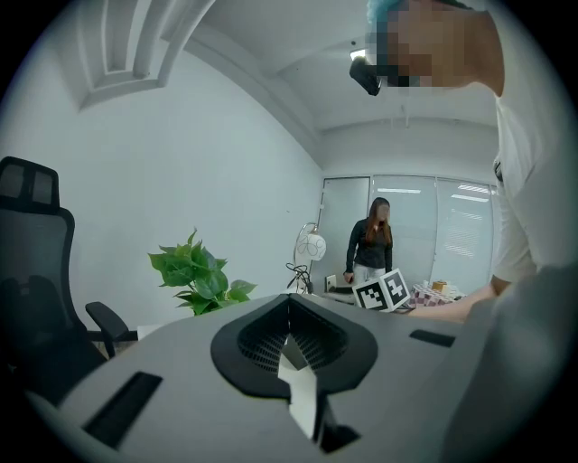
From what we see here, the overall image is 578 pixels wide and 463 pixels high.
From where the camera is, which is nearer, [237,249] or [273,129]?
[237,249]

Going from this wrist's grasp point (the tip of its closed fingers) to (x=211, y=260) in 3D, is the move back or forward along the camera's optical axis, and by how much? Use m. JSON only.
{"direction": "forward", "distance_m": 0.240}

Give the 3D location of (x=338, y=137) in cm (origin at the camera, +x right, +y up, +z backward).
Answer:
(105.4, 197.2, -250.5)

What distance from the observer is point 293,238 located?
2035 mm

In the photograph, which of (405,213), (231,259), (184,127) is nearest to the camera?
(184,127)

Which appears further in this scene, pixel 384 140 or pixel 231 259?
pixel 384 140

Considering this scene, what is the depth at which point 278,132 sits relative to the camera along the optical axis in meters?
1.565

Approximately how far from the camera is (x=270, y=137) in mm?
1467

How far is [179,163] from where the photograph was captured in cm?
78.8

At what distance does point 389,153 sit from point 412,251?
171.5cm

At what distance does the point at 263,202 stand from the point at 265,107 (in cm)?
134.3

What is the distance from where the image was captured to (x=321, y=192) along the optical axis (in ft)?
8.688

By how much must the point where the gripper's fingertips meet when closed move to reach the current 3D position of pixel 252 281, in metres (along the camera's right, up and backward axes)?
(-0.428, -0.544, -1.369)

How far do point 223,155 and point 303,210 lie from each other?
1.448m

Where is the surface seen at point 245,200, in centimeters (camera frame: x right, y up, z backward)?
(-44.1, 29.7, -131.7)

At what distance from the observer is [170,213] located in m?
0.795

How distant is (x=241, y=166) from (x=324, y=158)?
2.087 metres

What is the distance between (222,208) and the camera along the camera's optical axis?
3.715ft

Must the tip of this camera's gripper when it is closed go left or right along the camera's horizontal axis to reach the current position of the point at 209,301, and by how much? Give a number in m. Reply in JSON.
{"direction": "left", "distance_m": 0.186}

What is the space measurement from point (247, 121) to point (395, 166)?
2351mm

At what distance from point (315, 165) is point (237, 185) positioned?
5.710ft

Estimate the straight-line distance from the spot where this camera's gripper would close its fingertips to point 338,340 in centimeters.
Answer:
5.6

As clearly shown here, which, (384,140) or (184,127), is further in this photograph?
(384,140)

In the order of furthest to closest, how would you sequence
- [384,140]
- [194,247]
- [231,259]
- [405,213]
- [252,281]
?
[384,140] → [405,213] → [252,281] → [231,259] → [194,247]

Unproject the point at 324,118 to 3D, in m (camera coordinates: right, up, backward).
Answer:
(0.733, 2.302, -2.294)

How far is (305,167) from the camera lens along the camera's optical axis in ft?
7.059

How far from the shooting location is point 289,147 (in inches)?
69.65
